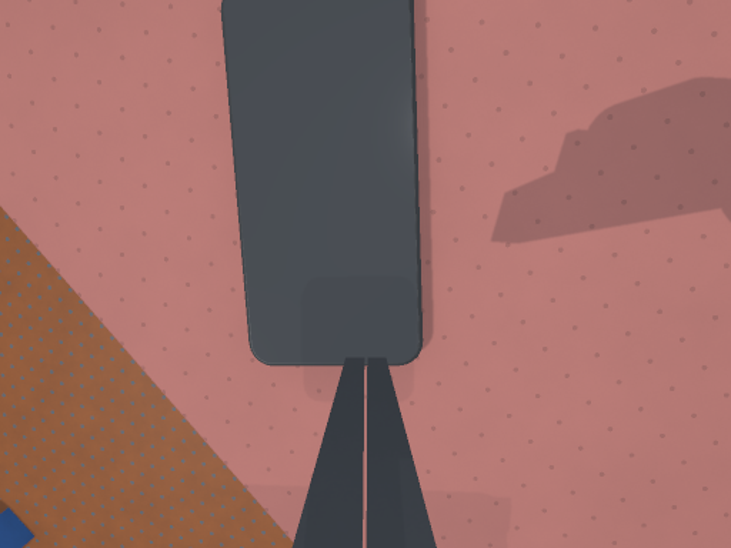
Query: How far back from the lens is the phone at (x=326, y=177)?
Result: 0.187 m
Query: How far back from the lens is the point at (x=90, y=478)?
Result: 1.200 m
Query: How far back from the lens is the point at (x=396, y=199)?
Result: 0.185 m
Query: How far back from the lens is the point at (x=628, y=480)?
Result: 0.200 m
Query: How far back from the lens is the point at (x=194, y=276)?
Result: 0.208 m
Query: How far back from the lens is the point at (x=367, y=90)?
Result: 0.180 m
